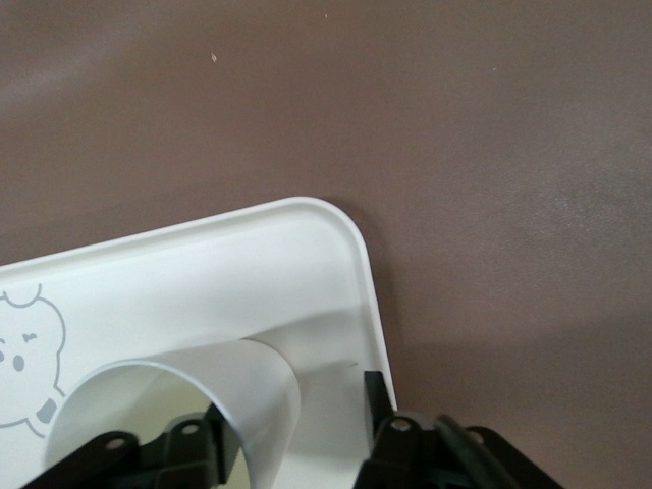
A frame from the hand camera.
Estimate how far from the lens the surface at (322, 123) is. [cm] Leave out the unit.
20.1
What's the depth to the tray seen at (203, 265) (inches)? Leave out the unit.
8.3
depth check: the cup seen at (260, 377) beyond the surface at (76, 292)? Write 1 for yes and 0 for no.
0
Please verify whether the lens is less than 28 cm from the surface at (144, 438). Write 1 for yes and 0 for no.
1
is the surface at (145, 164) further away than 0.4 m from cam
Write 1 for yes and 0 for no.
0
